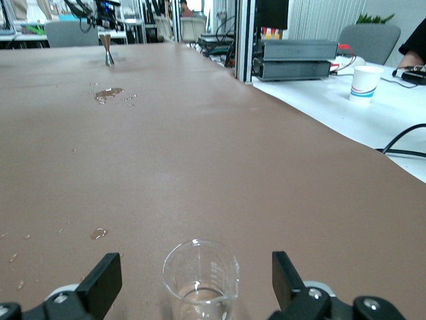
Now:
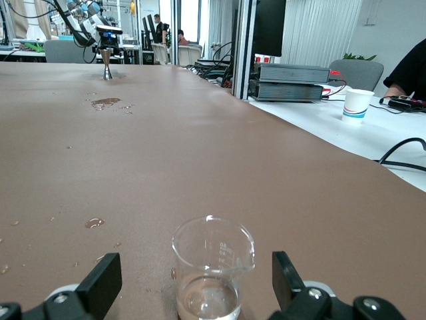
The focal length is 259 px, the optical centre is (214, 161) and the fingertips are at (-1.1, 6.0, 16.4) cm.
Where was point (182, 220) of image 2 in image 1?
[182, 226]
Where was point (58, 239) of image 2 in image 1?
[67, 252]
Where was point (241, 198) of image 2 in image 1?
[241, 200]
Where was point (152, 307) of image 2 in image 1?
[152, 319]
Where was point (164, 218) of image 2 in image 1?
[164, 225]
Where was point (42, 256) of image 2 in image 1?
[52, 270]
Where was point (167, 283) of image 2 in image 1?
[166, 295]
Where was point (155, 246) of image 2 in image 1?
[155, 256]
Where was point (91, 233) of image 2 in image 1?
[96, 244]
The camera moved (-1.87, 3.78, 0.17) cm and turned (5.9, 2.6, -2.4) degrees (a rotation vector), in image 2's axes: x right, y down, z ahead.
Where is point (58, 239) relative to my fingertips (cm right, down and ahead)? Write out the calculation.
Same point in image 1: (67, 252)
Lens distortion: small
Corrected for the turn = (67, 252) rotated by (-5.9, -2.6, 2.4) degrees = (40, 279)
Shift in y = 279 - 239 = 40 px
Pixels from centre = 279 - 161 = 118 px
Depth = (focal length * move down - pixels from centre * move ahead) / shift = (259 * 3.78 - 118 * 0.17) / 40 = (979.02 - 20.06) / 40 = 958.96 / 40 = 24.0 cm
Right of the camera ~ -14.6 cm
Down from the camera ~ 7.4 cm
Offset = (right, down, depth) - fingertips = (-14.6, 7.4, 24.0) - (-1.1, 6.0, 16.4) = (-13.5, 1.4, 7.6) cm
If I closed now, would that point be between the fingertips? no
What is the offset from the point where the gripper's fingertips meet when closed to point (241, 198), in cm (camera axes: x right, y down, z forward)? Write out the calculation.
Same point in image 1: (241, 200)
Lens distortion: small
Corrected for the turn = (241, 200) rotated by (-5.9, -2.6, 2.4) degrees = (227, 228)
Shift in y = 228 - 198 = 30 px
Pixels from centre = 228 - 161 = 67 px
Depth = (focal length * move down - pixels from centre * move ahead) / shift = (259 * 3.78 - 67 * 0.17) / 30 = (979.02 - 11.39) / 30 = 967.63 / 30 = 32.3 cm
Right of the camera = (x - centre x) * depth / focal length = (241 - 214) * 32.3 / 259 = 3.4 cm
Down from the camera = (y - centre y) * depth / focal length = (198 - 161) * 32.3 / 259 = 4.6 cm
Offset = (right, down, depth) - fingertips = (3.4, 4.6, 32.3) - (-1.1, 6.0, 16.4) = (4.5, -1.4, 15.9) cm
If I closed now, would that point be between the fingertips? no
